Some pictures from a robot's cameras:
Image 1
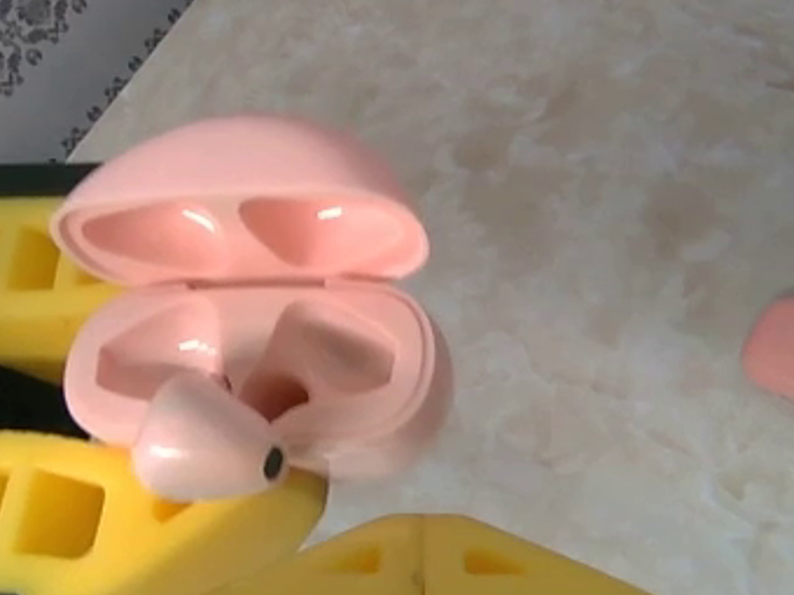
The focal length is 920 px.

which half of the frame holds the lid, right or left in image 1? left
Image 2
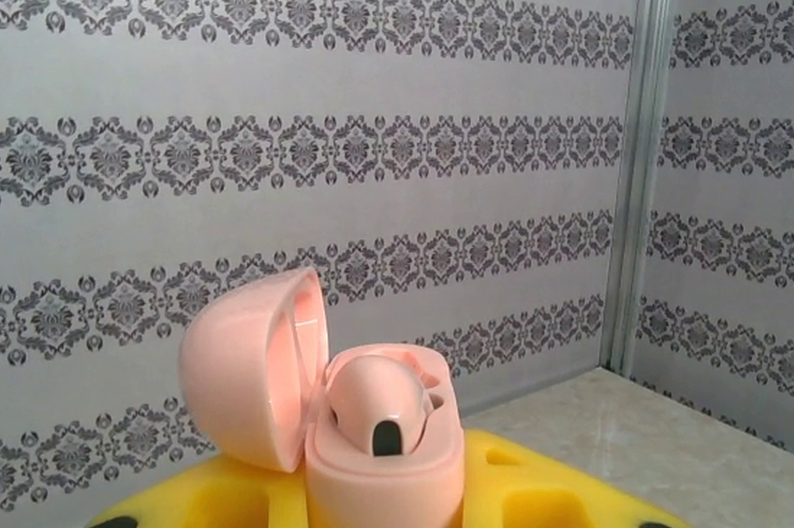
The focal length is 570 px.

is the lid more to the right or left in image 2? left
